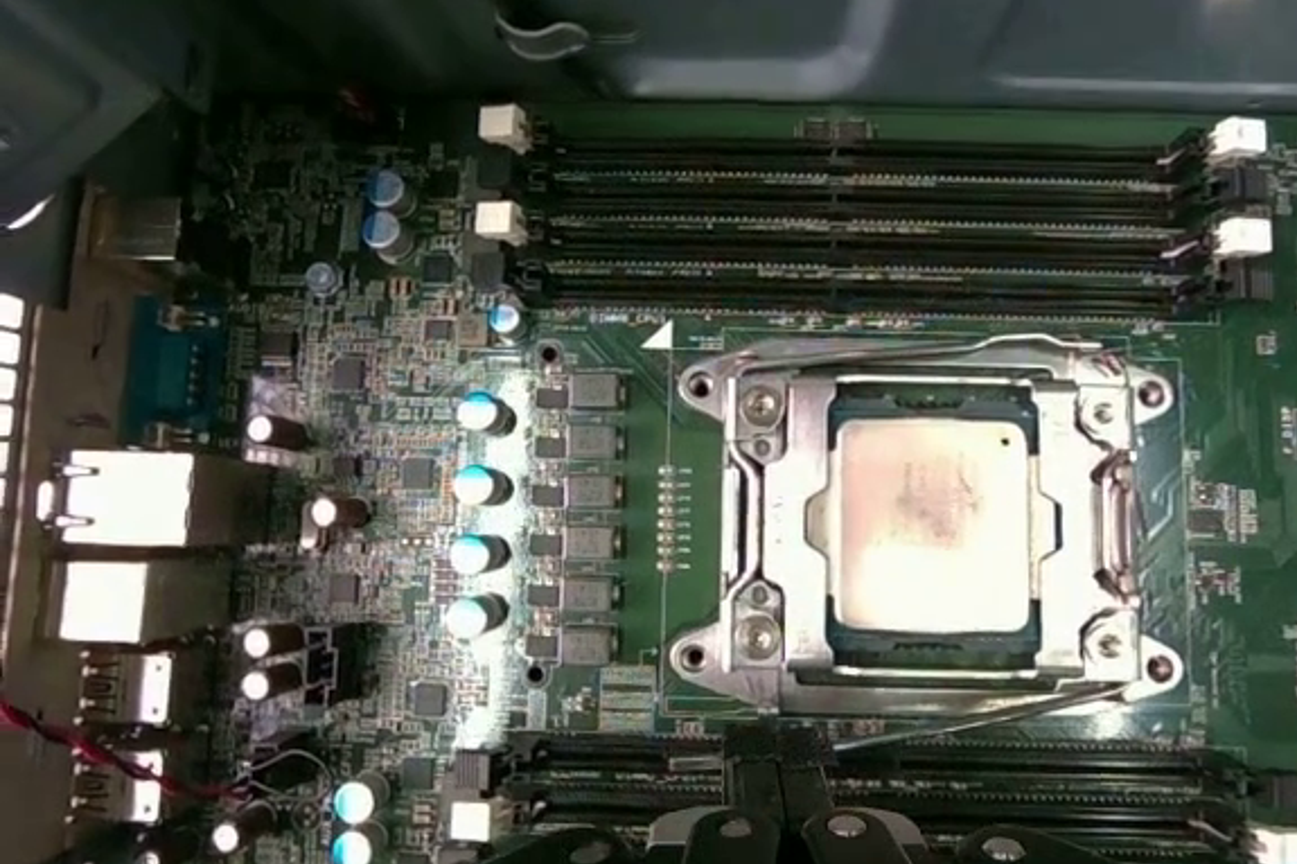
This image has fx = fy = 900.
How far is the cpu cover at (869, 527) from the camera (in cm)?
18.1
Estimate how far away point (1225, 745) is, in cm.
17.8
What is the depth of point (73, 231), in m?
0.16
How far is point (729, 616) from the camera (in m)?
0.18
